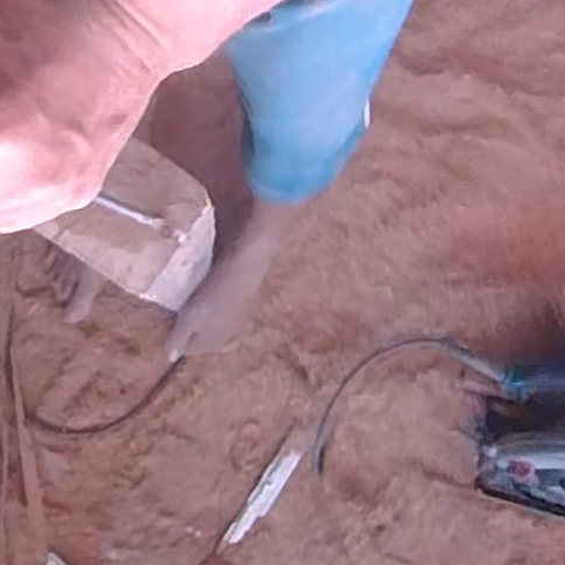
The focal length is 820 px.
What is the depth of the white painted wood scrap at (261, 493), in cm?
96.6
